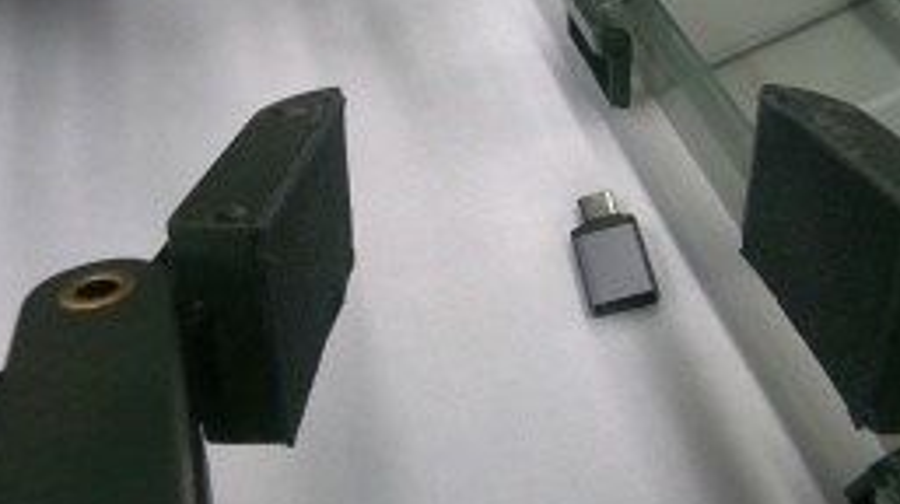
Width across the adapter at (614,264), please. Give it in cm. 1.4
